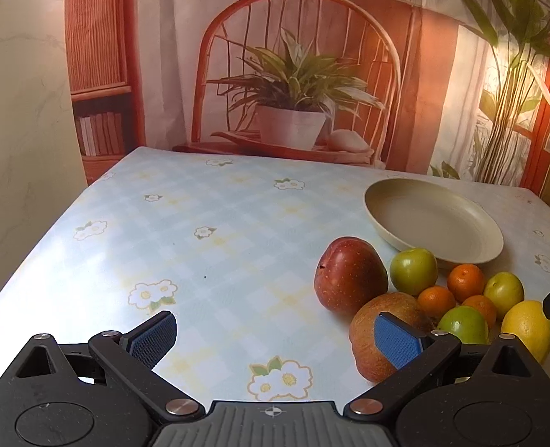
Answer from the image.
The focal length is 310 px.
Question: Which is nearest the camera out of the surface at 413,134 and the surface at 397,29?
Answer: the surface at 397,29

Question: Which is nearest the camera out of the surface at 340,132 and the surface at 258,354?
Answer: the surface at 258,354

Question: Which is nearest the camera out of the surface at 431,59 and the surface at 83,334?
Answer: the surface at 83,334

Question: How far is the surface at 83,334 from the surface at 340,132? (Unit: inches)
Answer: around 22.6 inches

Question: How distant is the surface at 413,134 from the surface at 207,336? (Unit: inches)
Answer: around 23.3 inches

